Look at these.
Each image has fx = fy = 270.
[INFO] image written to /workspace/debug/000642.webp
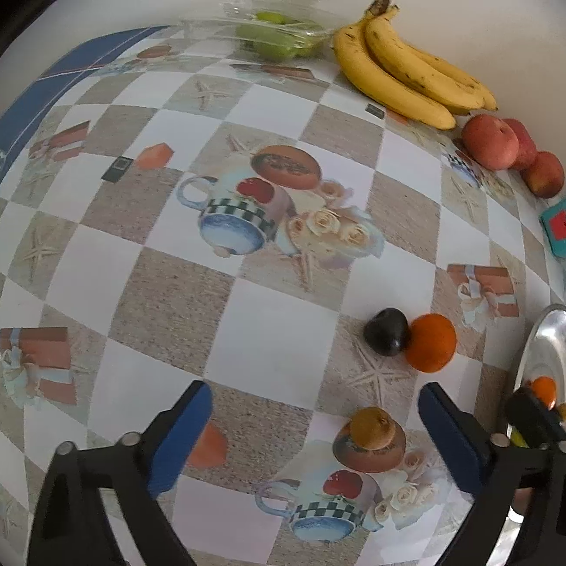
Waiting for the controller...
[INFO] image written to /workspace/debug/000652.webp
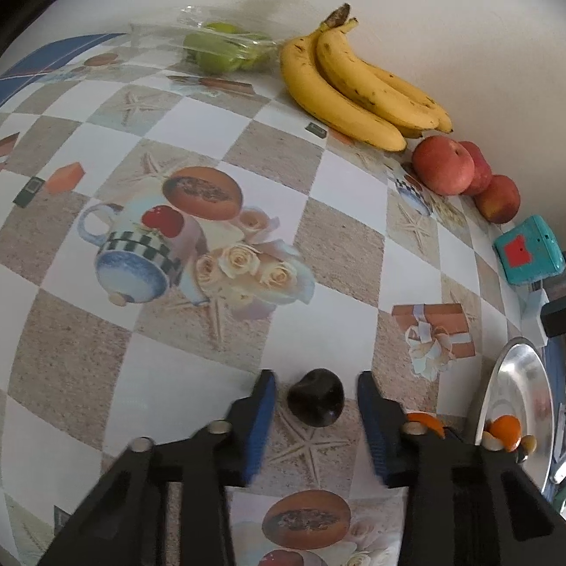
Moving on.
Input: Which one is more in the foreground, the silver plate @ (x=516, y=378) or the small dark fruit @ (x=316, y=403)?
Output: the small dark fruit
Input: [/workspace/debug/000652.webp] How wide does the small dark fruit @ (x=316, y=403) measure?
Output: 2.7 cm
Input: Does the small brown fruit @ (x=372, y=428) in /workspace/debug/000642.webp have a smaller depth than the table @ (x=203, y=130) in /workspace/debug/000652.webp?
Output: yes
